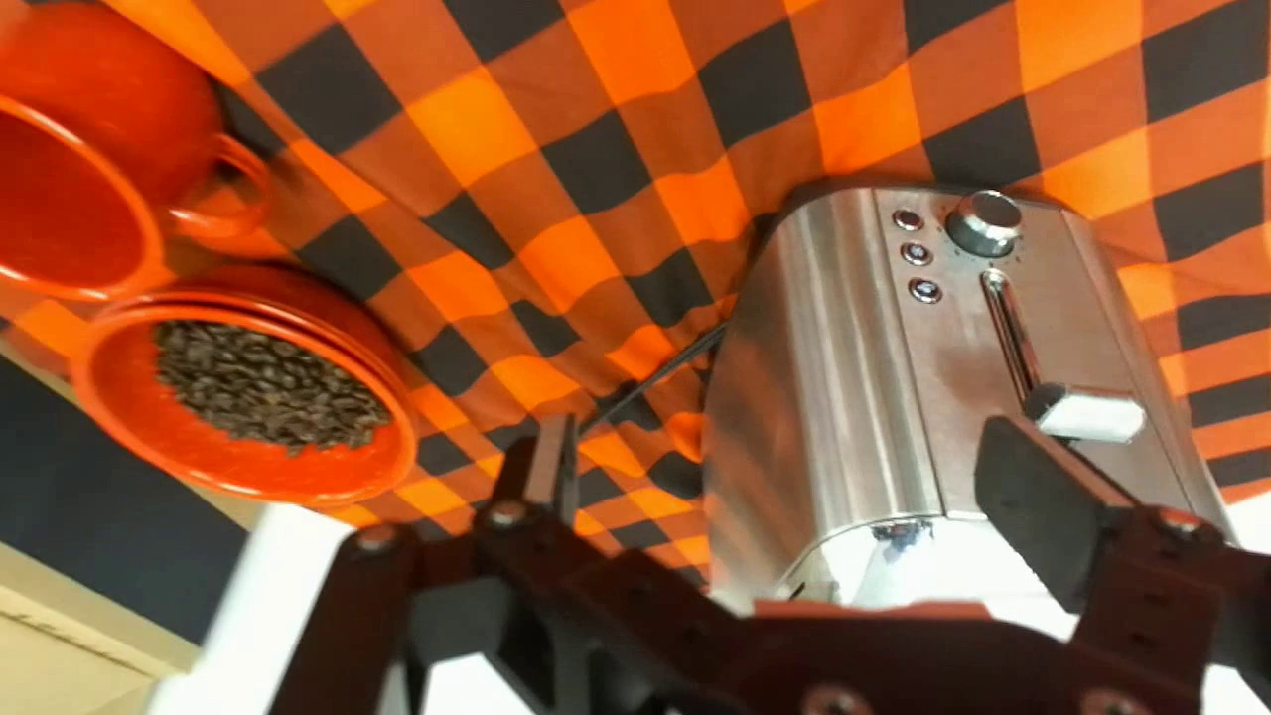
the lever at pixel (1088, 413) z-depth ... 21.7 centimetres.
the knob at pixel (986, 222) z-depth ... 26.4 centimetres.
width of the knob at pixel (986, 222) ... 2.5 centimetres.
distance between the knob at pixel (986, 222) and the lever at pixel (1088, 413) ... 8.1 centimetres.
